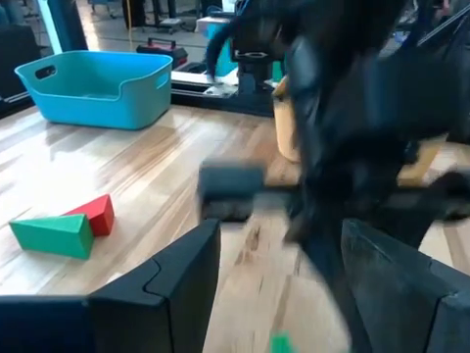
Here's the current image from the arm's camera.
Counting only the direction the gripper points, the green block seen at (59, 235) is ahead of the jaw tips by 5 in.
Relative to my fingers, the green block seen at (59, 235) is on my left.
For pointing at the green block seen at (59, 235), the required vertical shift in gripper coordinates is down.
